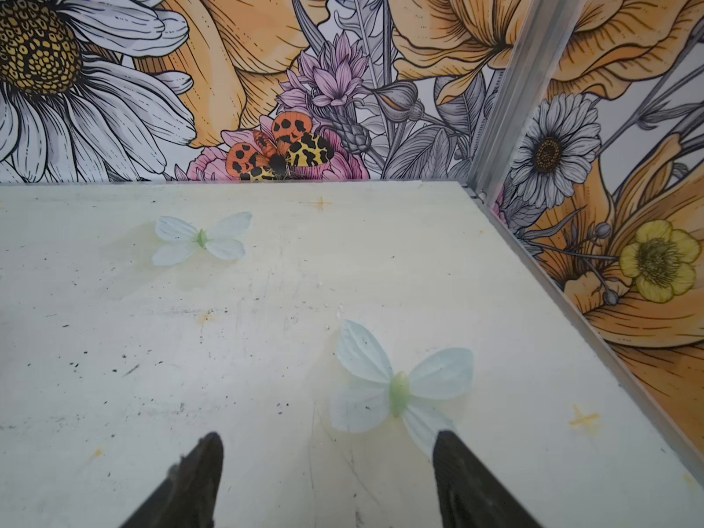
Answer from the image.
How far off is point 195,503 from whoever took this picture? 6.8cm
What distance separates point 357,493 from the camera? 16.1cm
Pick the farther one: point 104,119 or point 383,344. Point 104,119
What's the range from the camera to point 243,152? 40.7cm
